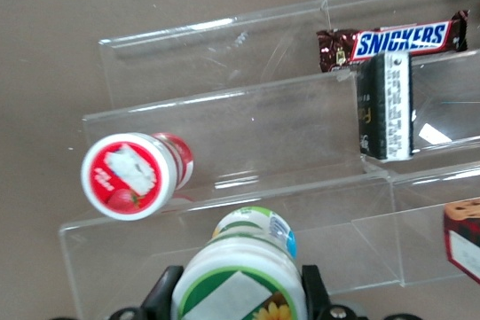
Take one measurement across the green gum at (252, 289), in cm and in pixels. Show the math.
Actual size: about 5.0 cm
Edge pixels: (173, 289), (304, 289)
Size in the image = 304 - 173 = 131 px
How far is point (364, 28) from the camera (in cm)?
36.5
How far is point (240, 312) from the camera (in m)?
0.127
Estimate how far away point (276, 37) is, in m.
0.367
